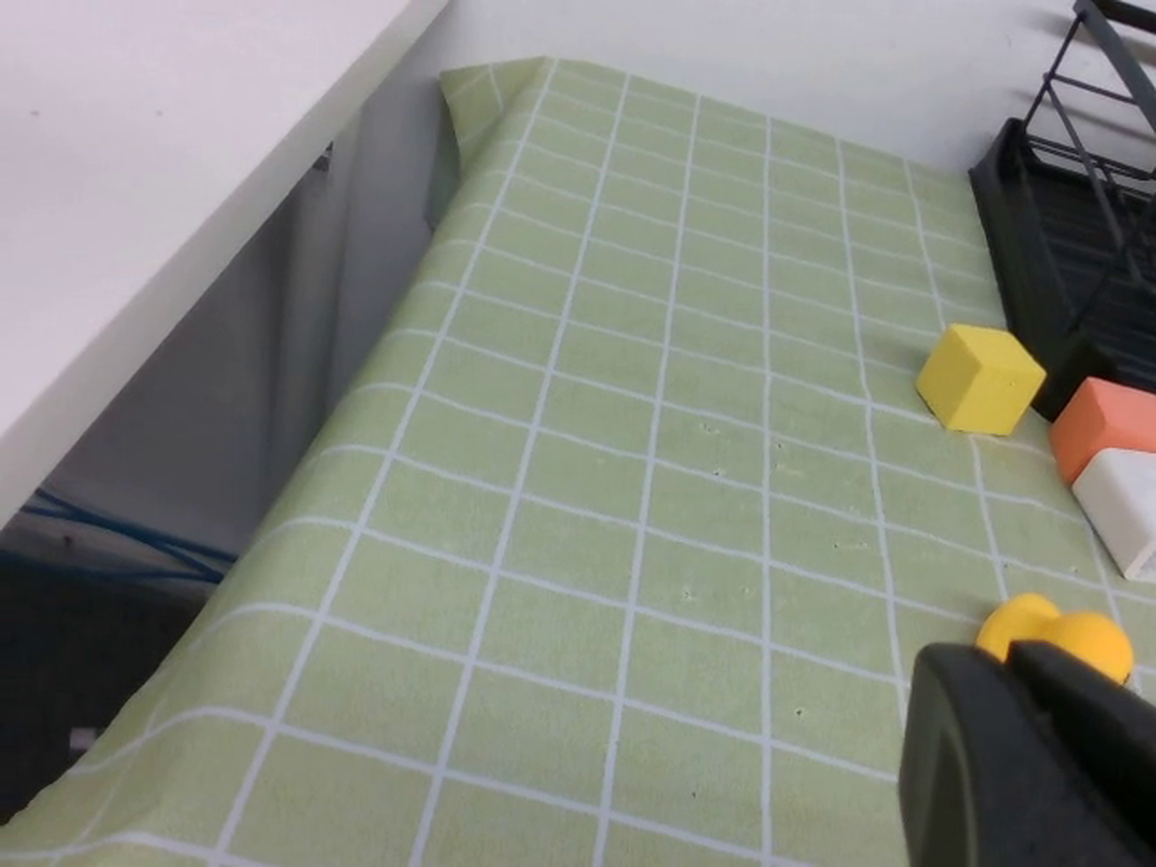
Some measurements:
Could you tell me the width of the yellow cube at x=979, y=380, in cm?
Looks like 4.9 cm.

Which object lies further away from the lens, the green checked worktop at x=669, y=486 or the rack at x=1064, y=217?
The rack lies farther out.

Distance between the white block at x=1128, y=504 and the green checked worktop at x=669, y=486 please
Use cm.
That's roughly 19.1 cm.

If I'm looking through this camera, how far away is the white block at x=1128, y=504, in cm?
Approximately 44.8 cm.

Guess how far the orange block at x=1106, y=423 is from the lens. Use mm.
Roughly 471 mm from the viewpoint.

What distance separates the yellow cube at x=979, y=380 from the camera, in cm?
It's about 48.1 cm away.

